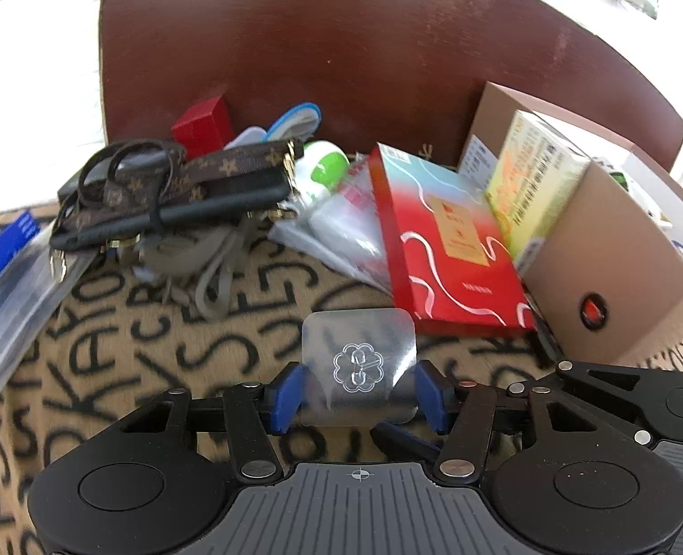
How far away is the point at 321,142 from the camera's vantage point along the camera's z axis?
236 millimetres

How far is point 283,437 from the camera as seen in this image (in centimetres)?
13.8

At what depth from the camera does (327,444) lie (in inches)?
5.42

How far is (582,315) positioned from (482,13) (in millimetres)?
279

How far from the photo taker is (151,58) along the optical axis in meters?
0.207

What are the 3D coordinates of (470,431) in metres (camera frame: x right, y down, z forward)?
(0.031, 0.037, 0.072)

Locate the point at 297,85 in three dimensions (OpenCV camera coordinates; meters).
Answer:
(-0.040, -0.167, 0.258)

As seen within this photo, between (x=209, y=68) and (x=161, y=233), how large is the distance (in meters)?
0.177

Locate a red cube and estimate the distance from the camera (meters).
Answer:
(204,125), 0.208 meters

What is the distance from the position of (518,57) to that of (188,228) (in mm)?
339

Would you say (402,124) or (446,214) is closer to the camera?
(446,214)

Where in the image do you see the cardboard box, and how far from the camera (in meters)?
(615, 263), 0.156 meters

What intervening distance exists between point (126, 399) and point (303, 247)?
12.9cm

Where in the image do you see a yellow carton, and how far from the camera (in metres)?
[531,186], 0.202 metres

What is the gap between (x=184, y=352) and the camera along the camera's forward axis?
0.529 ft

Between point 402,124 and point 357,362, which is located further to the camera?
point 402,124

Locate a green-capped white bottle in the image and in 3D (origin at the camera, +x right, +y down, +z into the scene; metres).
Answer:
(325, 168), at (-0.012, -0.077, 0.231)

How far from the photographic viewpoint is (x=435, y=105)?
0.290m

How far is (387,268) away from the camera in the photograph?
193 millimetres

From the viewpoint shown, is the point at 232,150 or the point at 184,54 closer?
the point at 232,150

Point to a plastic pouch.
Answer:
[18,272]

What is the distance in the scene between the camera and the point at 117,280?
18.4cm

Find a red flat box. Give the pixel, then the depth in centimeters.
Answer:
(448, 245), 19.5 centimeters
